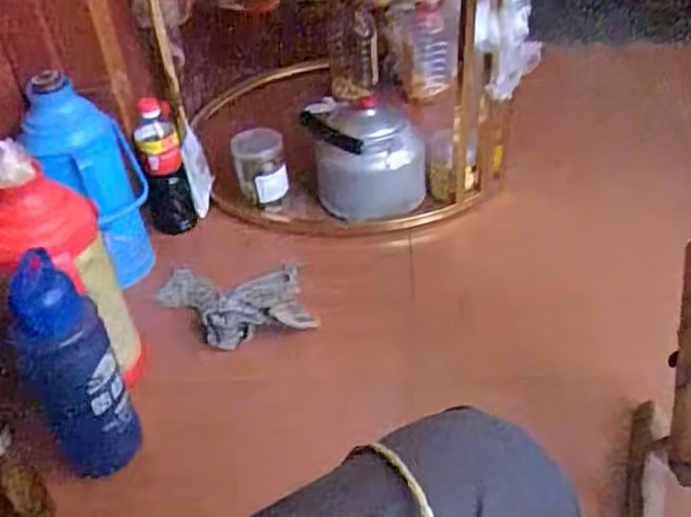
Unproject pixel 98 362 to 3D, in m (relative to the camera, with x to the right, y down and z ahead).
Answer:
(-0.294, 0.124, 0.834)

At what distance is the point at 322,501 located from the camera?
0.361 m

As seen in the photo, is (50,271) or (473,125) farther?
(473,125)

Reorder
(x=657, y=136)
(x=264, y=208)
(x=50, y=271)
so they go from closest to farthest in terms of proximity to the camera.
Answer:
(x=50, y=271) < (x=657, y=136) < (x=264, y=208)

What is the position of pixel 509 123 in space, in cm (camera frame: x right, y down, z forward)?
(28.8, -23.7, 123.0)

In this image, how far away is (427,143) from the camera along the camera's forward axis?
1272 mm

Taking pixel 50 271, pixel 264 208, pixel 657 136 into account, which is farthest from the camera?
pixel 264 208

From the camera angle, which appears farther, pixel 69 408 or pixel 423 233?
pixel 423 233

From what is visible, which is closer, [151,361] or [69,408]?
[69,408]

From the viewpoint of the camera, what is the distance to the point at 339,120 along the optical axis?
4.230 feet

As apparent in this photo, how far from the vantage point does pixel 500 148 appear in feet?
4.164

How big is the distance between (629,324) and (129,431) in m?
0.731

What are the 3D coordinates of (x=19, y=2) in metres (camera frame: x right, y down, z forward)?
(-0.503, -0.395, 1.069)

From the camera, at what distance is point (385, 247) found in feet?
4.204

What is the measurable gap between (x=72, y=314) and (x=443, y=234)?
27.19 inches

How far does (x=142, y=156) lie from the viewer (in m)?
1.242

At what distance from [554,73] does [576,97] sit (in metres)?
0.059

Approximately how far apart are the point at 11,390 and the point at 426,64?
1.136 metres

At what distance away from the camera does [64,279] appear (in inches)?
32.24

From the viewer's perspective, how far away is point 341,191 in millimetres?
1297

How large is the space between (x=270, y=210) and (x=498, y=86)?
47.6 centimetres

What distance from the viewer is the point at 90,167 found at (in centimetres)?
107.5

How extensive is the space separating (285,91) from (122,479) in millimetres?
1080
